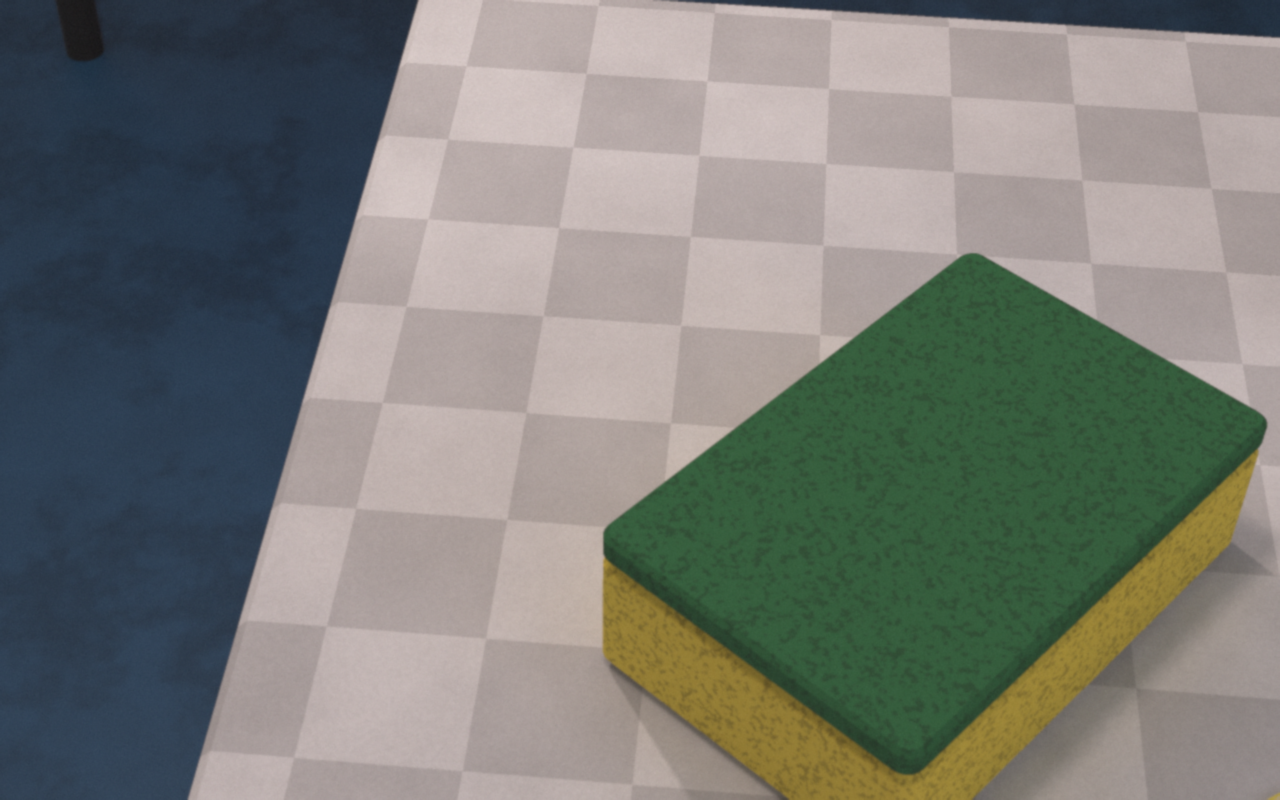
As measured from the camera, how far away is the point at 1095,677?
36.5 cm

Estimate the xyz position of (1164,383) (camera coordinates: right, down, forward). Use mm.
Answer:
(93, -3, 371)

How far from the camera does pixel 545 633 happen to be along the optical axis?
370mm

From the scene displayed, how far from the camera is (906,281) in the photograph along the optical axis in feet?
1.442

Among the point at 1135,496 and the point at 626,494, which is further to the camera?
the point at 626,494

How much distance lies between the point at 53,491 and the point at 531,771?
3.135 feet

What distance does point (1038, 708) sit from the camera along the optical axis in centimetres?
34.6

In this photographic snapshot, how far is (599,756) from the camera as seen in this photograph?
1.153 feet

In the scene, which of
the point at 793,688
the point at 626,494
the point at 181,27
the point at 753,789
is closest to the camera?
the point at 793,688

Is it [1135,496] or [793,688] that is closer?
[793,688]

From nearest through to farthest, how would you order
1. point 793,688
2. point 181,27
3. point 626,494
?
1. point 793,688
2. point 626,494
3. point 181,27

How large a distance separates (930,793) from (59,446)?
1028 mm

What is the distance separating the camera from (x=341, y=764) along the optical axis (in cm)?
34.9

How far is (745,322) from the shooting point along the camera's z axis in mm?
430

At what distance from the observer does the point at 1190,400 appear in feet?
1.206

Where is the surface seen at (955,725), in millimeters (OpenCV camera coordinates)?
(48, 50, 317)

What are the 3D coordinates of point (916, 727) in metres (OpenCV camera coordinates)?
(0.042, 0.050, 0.316)

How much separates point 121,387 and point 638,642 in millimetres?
1012

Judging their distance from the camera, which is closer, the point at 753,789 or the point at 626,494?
the point at 753,789

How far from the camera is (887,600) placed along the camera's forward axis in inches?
13.14

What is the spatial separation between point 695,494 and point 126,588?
0.900 m

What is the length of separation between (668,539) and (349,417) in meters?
0.092

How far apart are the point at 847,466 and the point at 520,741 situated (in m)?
0.072
